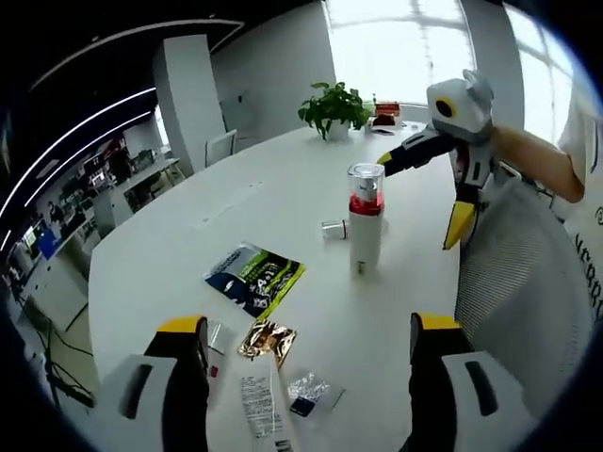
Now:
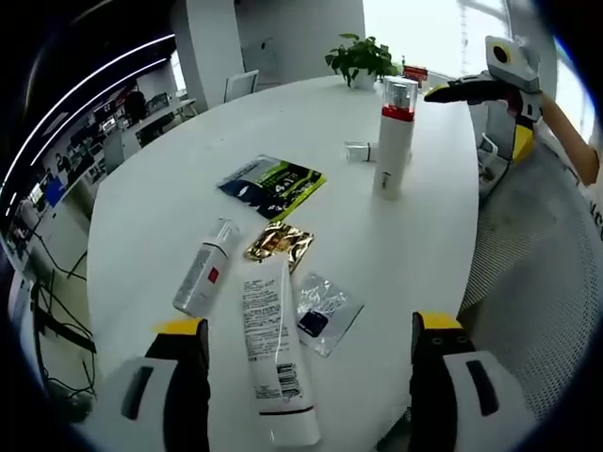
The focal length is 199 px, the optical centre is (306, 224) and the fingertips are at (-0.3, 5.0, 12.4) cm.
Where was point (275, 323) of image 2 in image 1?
[270, 412]
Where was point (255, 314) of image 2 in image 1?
[253, 404]
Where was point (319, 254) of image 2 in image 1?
[303, 347]
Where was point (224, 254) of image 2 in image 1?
[220, 353]
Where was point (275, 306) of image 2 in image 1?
[268, 399]
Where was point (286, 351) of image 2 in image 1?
[281, 432]
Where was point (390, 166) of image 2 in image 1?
[363, 255]
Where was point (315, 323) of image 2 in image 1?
[304, 406]
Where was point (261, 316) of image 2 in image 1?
[258, 406]
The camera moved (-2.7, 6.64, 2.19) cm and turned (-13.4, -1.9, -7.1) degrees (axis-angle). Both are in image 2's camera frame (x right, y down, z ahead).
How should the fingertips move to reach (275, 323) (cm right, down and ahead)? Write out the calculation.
In image 1: (270, 412)
Lens distortion: too large to triangulate
Depth: about 14.9 cm
Right of the camera: about -2.5 cm
Down from the camera: about 8.2 cm
From the fingertips = (right, down, depth) - fingertips = (-2.5, 8.2, 14.9) - (-0.3, 5.0, 12.4) = (-2.2, 3.2, 2.5) cm
Would closing now pinch that exact spot? no
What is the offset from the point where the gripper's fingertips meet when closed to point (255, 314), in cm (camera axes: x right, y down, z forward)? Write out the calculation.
In image 1: (253, 404)
Lens distortion: too large to triangulate
Depth: about 15.8 cm
Right of the camera: about -4.4 cm
Down from the camera: about 7.8 cm
From the fingertips = (right, down, depth) - fingertips = (-4.4, 7.8, 15.8) - (-0.3, 5.0, 12.4) = (-4.1, 2.8, 3.4) cm
Would closing now pinch that exact spot? no
